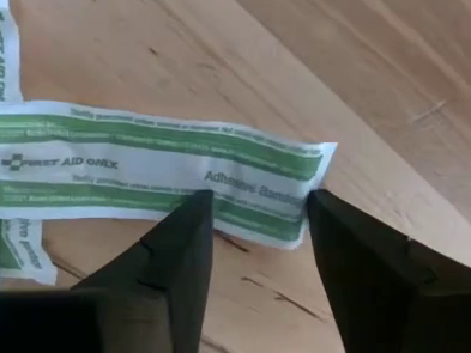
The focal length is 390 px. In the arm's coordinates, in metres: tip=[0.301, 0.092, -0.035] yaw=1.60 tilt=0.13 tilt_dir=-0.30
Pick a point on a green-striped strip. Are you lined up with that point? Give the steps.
Green-striped strip: at (293, 168)
Going straight down, the gripper lands at: (267, 204)
Gap right in the picture ≈ 0.005 m
Gap up in the picture ≈ 0.013 m
Picture right, in the arm's axes = (cos(yaw), sin(yaw)) = (cos(1.60), sin(1.60)) = (-0.029, 1.000)
Picture up, in the arm's axes = (-sin(yaw), cos(yaw)) = (-1.000, -0.029)
Move = gap right × picture right + gap up × picture up = 0.005 × (-0.029, 1.000) + 0.013 × (-1.000, -0.029) = (-0.013, 0.005) m
New position = tip + move = (0.301, 0.092) + (-0.013, 0.005) = (0.288, 0.097) m
Distance to move = √((-0.013)² + 0.005²) = 0.014 m
Lined up (within 0.02 m)? 0.014 < 0.02, so yes
